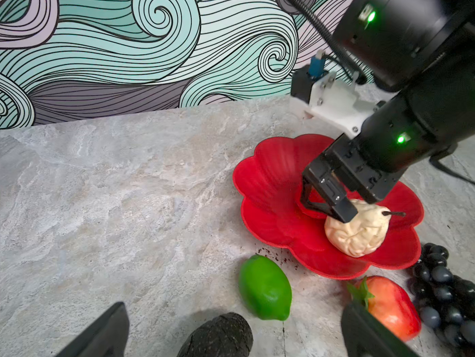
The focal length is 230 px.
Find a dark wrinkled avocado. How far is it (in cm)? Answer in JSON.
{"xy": [213, 346], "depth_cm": 18.8}
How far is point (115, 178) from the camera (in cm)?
40.2
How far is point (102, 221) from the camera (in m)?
0.338
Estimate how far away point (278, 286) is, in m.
0.233
